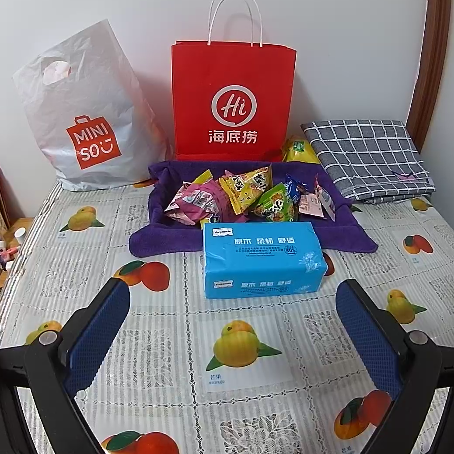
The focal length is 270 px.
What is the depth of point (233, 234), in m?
0.346
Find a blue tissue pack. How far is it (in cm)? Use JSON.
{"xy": [264, 260], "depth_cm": 31.7}
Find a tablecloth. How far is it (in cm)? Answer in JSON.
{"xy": [246, 397], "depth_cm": 23.3}
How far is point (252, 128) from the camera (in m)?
0.509
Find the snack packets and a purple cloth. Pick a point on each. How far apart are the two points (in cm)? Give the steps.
Snack packets: at (242, 198), depth ≈ 41.9 cm
Purple cloth: at (168, 242), depth ≈ 38.1 cm
Difference in the image plane ≈ 12.6 cm
Depth difference = 41.9 - 38.1 = 3.8 cm
Distance = sqrt(difference in the image plane^2 + depth difference^2) = sqrt(12.6^2 + 3.8^2) = 13.2 cm
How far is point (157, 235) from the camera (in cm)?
37.4
